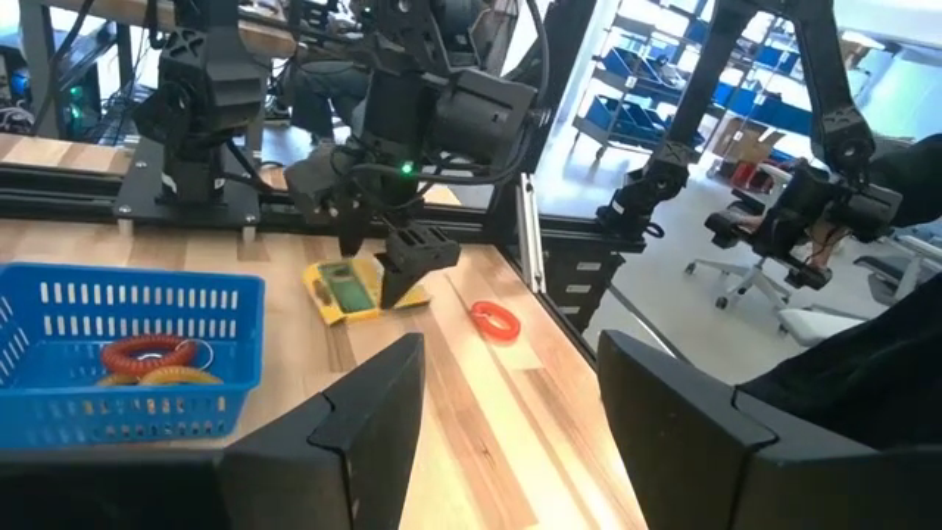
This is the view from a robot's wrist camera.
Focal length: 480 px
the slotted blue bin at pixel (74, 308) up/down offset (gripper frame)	down: 79 mm
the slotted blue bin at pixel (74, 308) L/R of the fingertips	left
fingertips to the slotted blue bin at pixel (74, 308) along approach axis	195 mm
